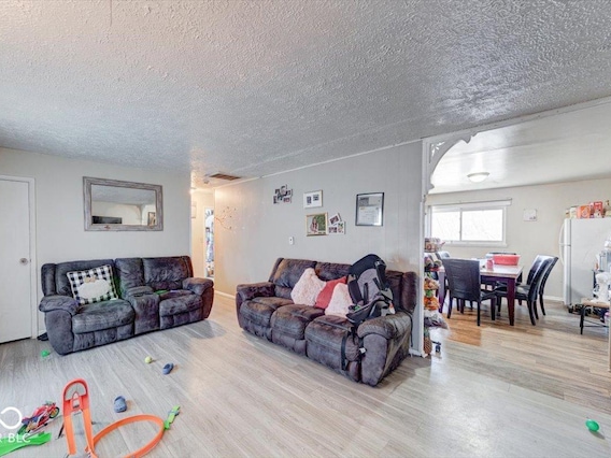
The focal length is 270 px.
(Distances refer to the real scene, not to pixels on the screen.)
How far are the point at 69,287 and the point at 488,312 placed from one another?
20.8ft

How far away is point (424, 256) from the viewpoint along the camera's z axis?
3157 millimetres

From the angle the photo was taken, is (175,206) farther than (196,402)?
Yes

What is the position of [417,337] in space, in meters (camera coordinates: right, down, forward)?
(1.23, 1.20, 3.08)

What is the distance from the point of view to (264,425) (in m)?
1.88

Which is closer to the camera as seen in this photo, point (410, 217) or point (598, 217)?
point (410, 217)

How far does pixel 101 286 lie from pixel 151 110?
2.56 m

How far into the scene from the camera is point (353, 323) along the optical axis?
2.57 metres

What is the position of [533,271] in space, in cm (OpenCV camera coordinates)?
(357, 67, 450)

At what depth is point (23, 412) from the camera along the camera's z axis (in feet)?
6.28

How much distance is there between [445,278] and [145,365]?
437cm

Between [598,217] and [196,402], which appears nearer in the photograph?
[196,402]

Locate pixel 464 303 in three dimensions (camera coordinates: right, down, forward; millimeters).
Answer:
(2662, 1267, 4748)

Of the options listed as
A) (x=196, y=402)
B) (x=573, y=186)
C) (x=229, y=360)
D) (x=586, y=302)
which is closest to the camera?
(x=196, y=402)

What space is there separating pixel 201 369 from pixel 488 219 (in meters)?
6.71

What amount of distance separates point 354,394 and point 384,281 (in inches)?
41.8

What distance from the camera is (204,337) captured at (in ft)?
11.2

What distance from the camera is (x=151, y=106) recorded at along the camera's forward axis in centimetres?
218

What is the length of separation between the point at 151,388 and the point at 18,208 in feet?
9.85

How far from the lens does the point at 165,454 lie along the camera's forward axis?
5.27 feet

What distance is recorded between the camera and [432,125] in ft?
8.94

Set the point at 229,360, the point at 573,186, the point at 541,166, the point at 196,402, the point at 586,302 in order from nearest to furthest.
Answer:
the point at 196,402 < the point at 229,360 < the point at 586,302 < the point at 541,166 < the point at 573,186

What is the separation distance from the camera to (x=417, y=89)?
205 centimetres
